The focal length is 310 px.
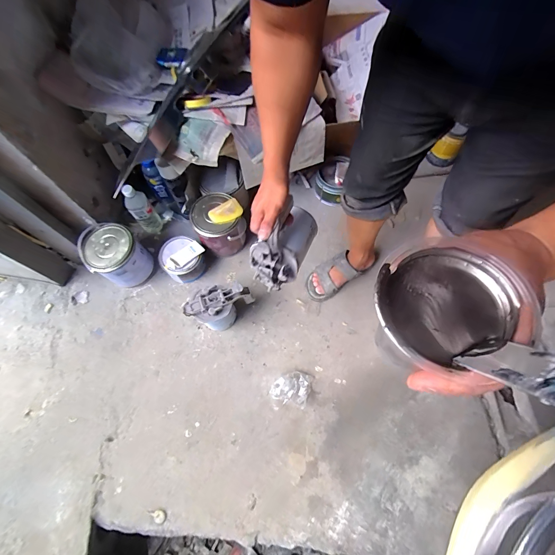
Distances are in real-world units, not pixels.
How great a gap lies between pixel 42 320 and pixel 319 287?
3.082 feet

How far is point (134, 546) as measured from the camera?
0.977 meters

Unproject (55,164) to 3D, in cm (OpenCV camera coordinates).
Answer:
(-59.6, -30.3, 83.5)

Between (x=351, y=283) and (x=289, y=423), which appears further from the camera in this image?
(x=351, y=283)

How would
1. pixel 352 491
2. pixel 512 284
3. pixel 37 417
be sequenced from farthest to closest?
pixel 37 417 → pixel 352 491 → pixel 512 284

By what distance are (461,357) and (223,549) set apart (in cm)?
110.2

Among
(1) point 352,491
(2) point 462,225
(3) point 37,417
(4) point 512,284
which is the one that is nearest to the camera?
(4) point 512,284

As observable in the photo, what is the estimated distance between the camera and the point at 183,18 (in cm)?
95.7

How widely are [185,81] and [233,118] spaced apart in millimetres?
160

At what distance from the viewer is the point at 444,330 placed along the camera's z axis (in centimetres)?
19.1

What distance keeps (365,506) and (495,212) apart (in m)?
0.772

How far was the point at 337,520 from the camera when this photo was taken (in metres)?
0.800

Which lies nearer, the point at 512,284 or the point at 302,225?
the point at 512,284

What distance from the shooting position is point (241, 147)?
2.785 feet

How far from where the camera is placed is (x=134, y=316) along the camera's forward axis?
1.021 m

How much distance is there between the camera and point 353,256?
96.3cm

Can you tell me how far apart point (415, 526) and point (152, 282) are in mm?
1035

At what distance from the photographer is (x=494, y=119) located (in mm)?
488

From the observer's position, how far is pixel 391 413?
89.0 cm

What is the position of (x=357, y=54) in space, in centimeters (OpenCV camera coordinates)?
(27.7, -76.9, 107.3)

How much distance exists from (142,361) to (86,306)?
0.984 ft

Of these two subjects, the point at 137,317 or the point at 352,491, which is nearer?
the point at 352,491

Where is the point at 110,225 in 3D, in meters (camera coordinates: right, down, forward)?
(-0.525, -0.162, 0.976)
